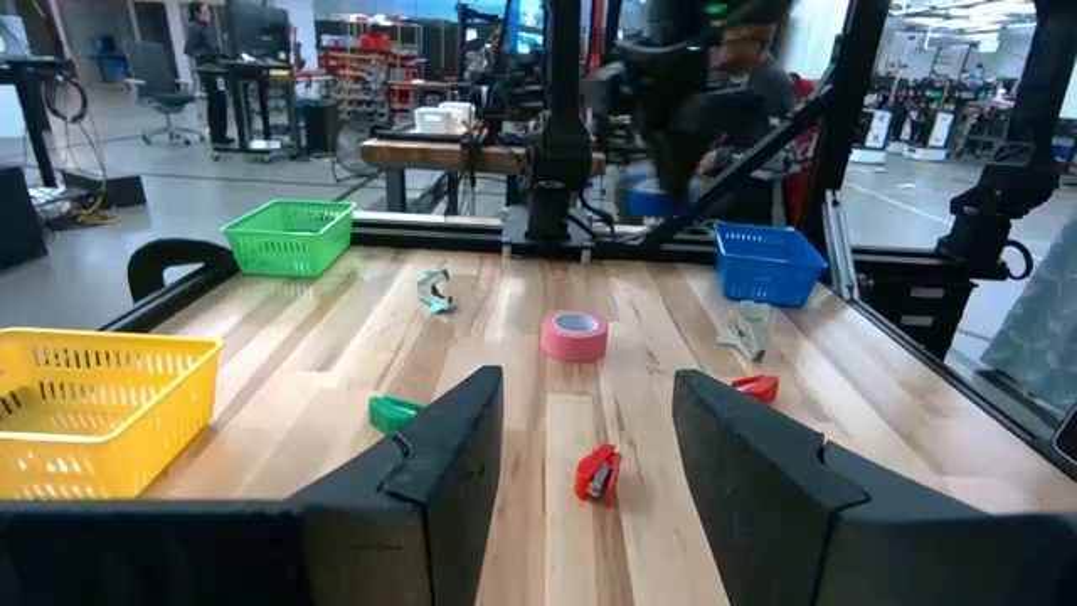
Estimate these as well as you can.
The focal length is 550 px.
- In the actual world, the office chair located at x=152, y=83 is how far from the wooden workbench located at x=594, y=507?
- roughly 5.096 metres
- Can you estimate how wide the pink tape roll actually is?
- About 0.057 metres.
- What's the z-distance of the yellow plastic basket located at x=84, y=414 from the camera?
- It's roughly 0.373 metres from the lens.
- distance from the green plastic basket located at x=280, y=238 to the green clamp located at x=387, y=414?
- 0.334 metres or so.
